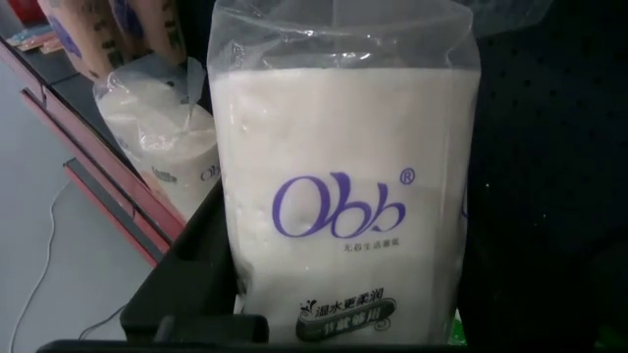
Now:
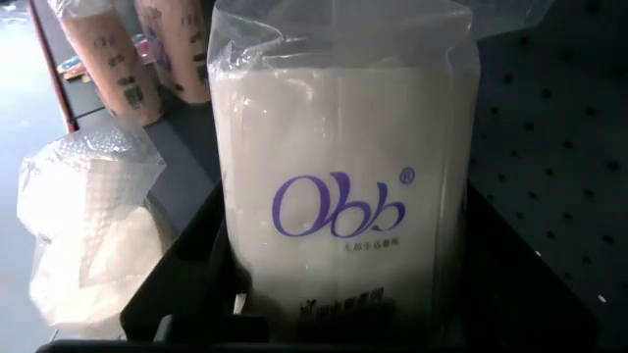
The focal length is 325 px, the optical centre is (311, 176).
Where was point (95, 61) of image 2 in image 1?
[81, 26]
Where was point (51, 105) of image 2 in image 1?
[14, 76]
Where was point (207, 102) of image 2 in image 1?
[180, 66]
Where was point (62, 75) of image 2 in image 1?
[16, 47]
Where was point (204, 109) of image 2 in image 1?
[175, 71]
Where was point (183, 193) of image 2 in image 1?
hidden
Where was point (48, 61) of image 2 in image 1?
out of view
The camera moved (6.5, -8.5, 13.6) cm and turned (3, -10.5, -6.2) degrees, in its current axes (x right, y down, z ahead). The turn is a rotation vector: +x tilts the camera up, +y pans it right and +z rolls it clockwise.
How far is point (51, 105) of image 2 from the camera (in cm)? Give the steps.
Same point in image 1: (14, 76)
Lens distortion: small
With the camera's turn undone = (14, 76) rotated by (-3, 10.5, 6.2) degrees = (121, 82)
Parallax in x = 121 - 51 = 70 px
Pixels from centre = 121 - 311 = -190 px
Depth = (focal length · move right - pixels from centre · move ahead) / parallax = (325 · 6.5 - (-190) · 13.6) / 70 = (2112.5 - (-2584)) / 70 = 4696.5 / 70 = 67.1 cm
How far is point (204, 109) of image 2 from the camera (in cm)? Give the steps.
Same point in image 1: (175, 71)
Lens distortion: small
With the camera's turn undone = (175, 71) rotated by (-3, 10.5, 6.2) degrees = (252, 85)
Parallax in x = 252 - 204 = 48 px
Pixels from centre = 252 - 311 = -59 px
Depth = (focal length · move right - pixels from centre · move ahead) / parallax = (325 · 6.5 - (-59) · 13.6) / 48 = (2112.5 - (-802.4)) / 48 = 2914.9 / 48 = 60.7 cm
